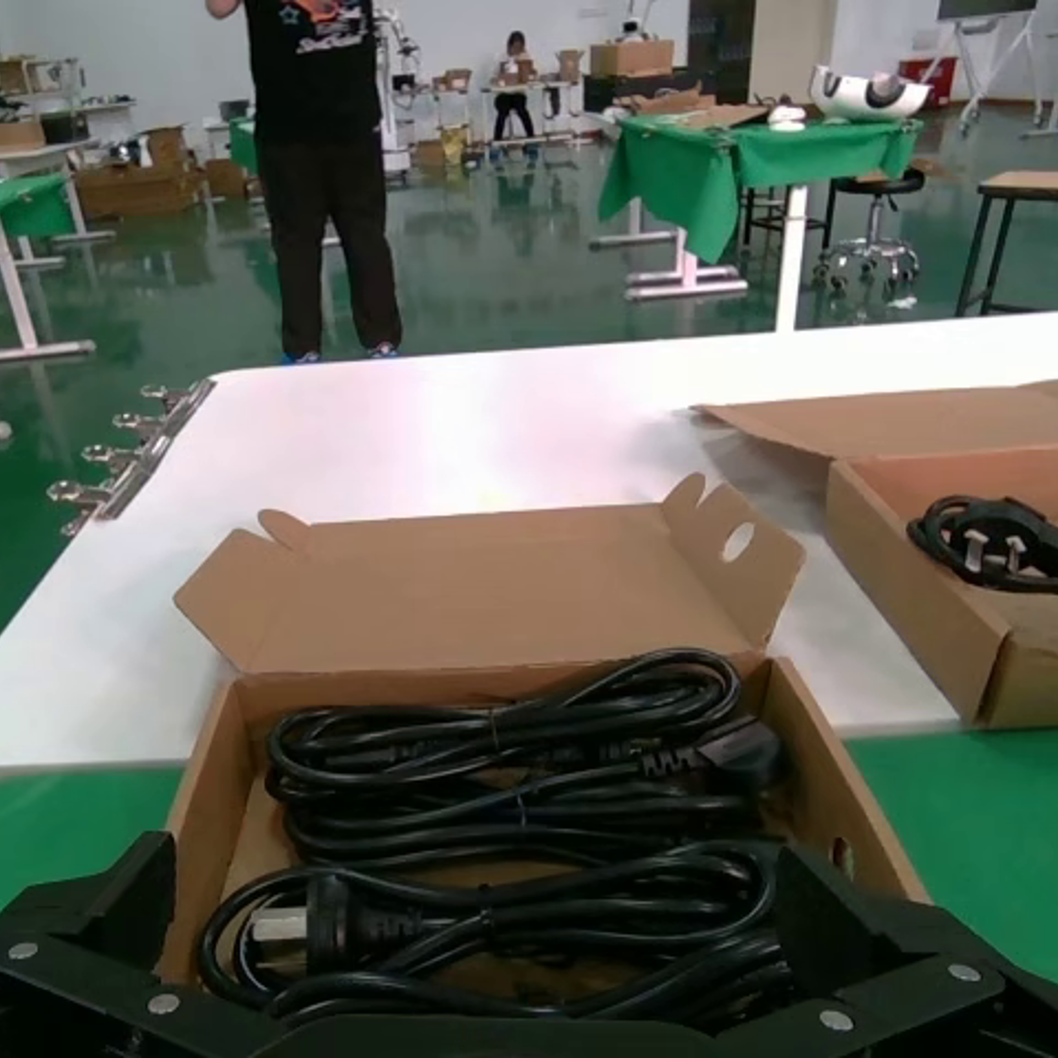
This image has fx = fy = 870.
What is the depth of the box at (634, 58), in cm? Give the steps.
Actual size ≈ 41.1 cm
Opposite edges: (591, 58), (673, 58)
Size in the image = 673 - 591 = 82 px
Depth = focal length × actual size / size in the image = 870 × 41.1 / 82 = 436.1 cm
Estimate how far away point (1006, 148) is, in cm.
508.9
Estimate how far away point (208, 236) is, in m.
5.55
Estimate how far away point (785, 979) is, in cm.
24.4
